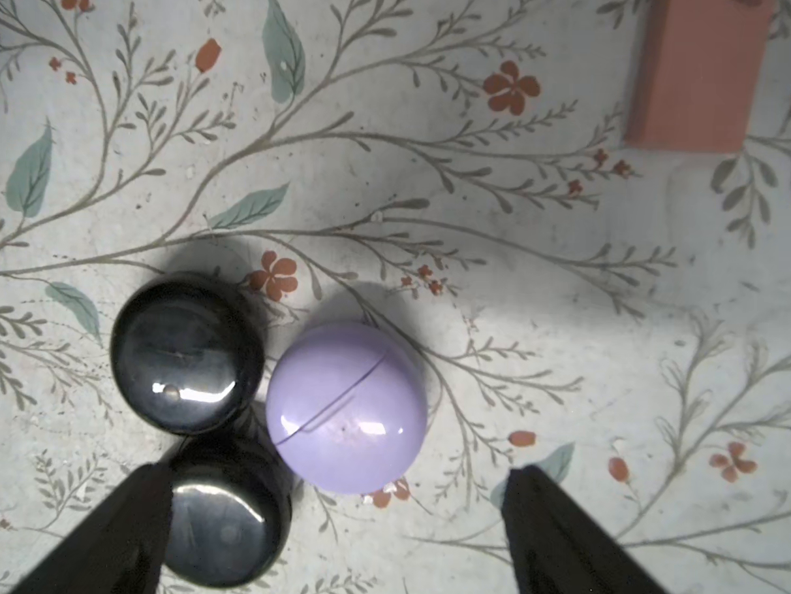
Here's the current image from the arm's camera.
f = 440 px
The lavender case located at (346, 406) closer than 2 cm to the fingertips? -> no
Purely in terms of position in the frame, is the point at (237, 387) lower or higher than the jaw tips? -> higher
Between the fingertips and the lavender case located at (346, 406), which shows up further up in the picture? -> the lavender case located at (346, 406)
